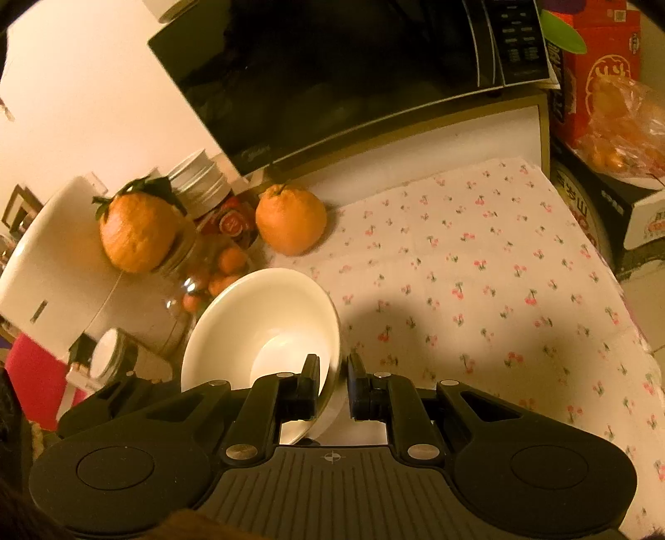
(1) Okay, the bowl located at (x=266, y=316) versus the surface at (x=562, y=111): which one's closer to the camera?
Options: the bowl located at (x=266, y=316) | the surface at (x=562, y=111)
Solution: the bowl located at (x=266, y=316)
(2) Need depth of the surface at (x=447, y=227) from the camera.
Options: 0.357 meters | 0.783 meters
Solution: 0.357 meters
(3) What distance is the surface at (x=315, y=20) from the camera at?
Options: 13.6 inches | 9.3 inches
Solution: 9.3 inches
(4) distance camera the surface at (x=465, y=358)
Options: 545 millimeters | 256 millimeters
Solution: 256 millimeters
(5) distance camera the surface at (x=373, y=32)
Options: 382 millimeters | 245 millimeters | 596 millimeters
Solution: 245 millimeters
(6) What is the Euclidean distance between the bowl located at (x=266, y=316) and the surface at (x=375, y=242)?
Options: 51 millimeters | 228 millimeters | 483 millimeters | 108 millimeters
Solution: 228 millimeters
